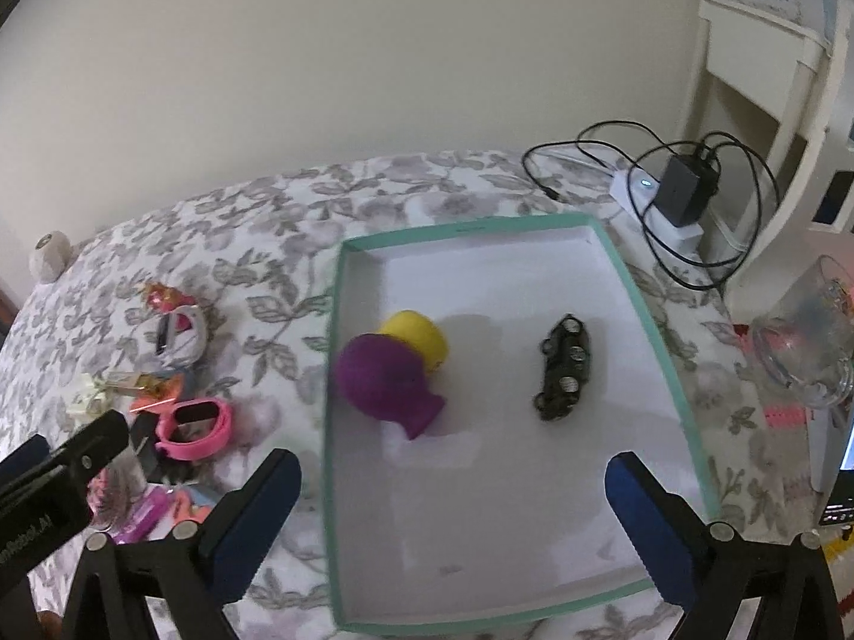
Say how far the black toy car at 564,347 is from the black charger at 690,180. about 20.5 cm
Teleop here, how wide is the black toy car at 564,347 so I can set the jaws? about 2.9 cm
